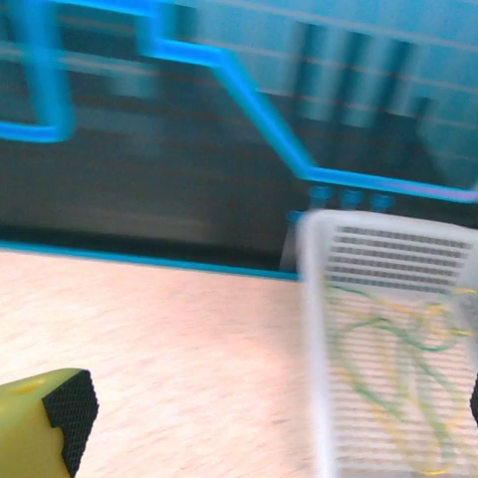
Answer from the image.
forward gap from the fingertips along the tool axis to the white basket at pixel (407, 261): 360 millimetres
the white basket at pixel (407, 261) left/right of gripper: right
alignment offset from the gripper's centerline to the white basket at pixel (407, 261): 160 millimetres to the right and 164 millimetres down
